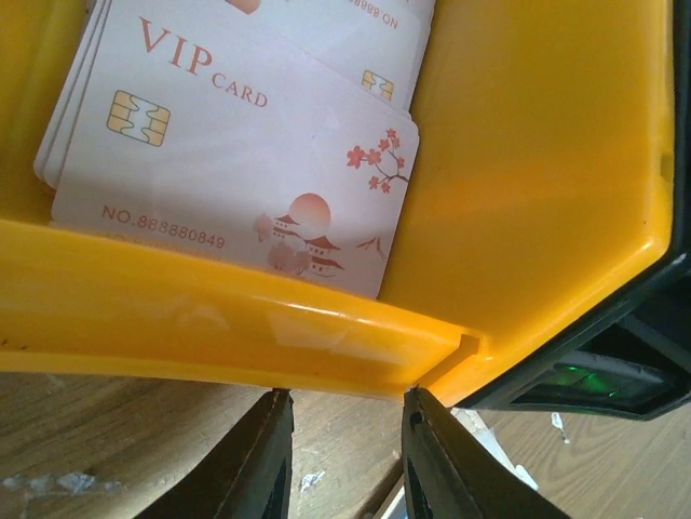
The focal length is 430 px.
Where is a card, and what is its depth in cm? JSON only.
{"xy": [221, 145], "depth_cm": 9.9}
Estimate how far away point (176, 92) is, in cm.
9.4
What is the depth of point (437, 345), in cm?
9.1
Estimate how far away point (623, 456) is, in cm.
22.6
